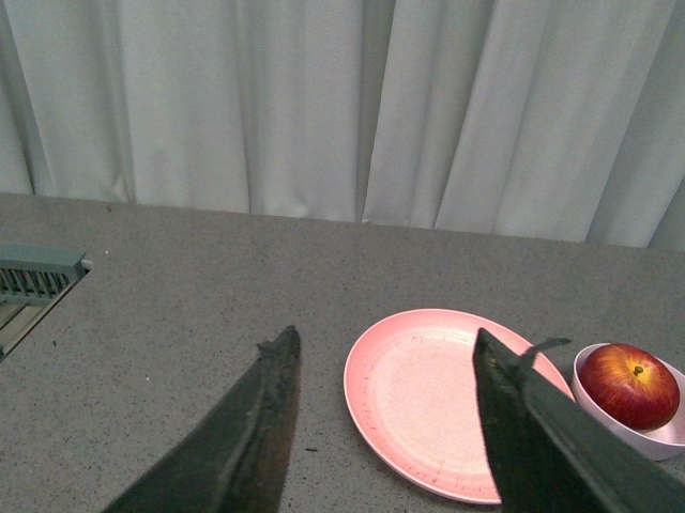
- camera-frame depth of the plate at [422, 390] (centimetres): 44.3
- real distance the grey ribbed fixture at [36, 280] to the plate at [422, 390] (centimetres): 57.2
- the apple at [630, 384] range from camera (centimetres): 39.1
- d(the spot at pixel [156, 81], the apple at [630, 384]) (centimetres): 72.7
